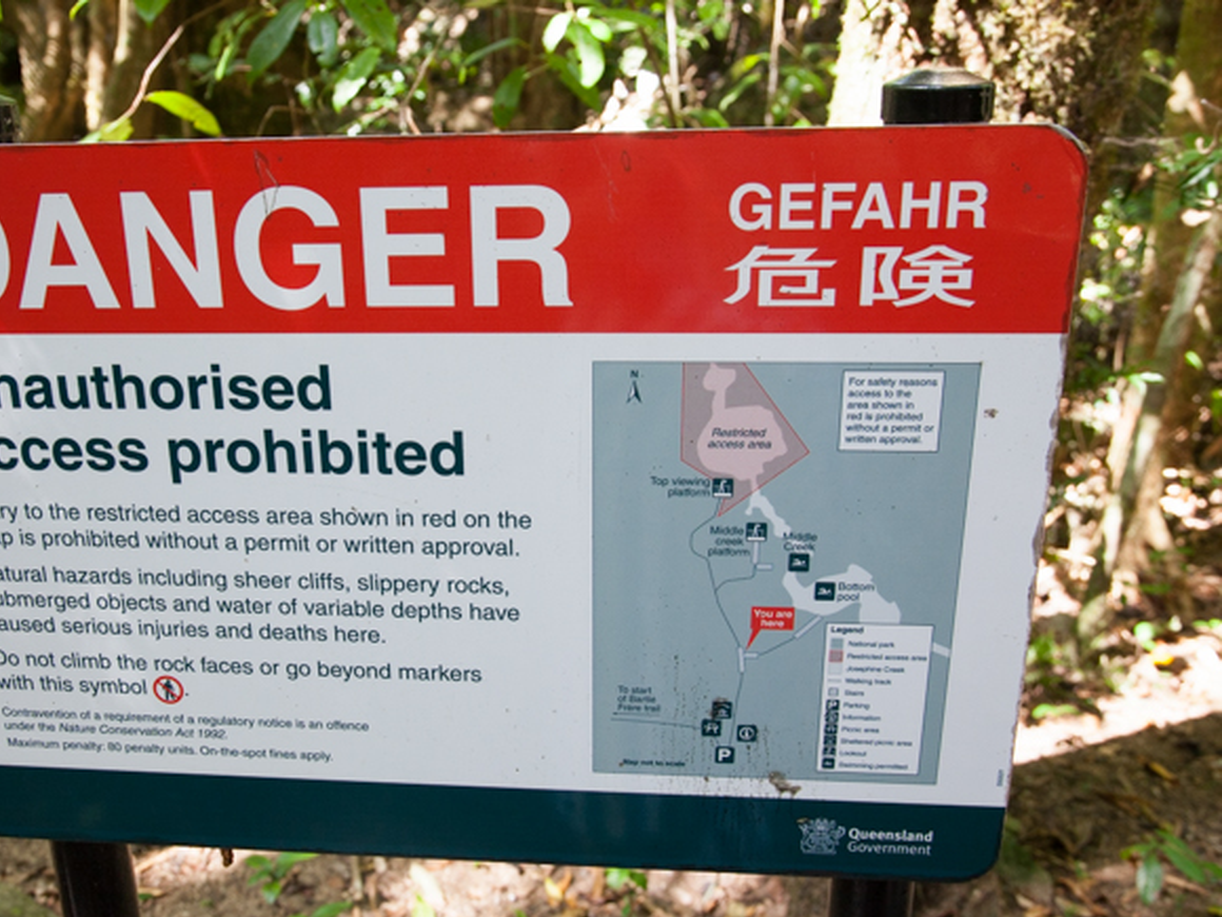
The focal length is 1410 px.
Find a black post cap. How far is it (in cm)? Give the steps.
Position in the image: (938, 98)
Opposite edges: (883, 100), (995, 93)
Span in pixels = √((995 - 883)² + (100 - 93)²) = 112 px
Real span ≈ 7.5 cm
Depth = focal length · real span / span in pixels = 1410 · 7.5 / 112 = 94.4 cm
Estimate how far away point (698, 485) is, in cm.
100.0
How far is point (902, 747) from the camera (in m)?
1.030
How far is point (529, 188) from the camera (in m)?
0.965
